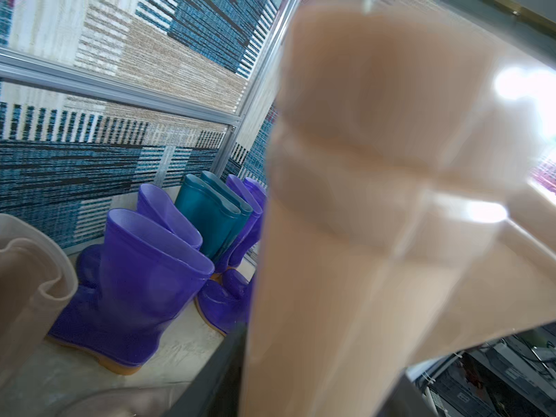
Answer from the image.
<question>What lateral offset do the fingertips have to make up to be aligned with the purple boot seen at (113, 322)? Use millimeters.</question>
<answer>left 316 mm</answer>
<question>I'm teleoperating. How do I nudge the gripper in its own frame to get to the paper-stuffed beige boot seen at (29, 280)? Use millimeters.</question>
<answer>left 312 mm; down 105 mm; forward 136 mm</answer>
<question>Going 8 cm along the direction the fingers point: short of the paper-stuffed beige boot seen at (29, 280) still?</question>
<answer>yes</answer>
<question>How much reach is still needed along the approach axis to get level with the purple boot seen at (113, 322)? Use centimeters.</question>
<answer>approx. 19.8 cm</answer>
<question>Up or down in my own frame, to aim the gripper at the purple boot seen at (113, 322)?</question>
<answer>down</answer>
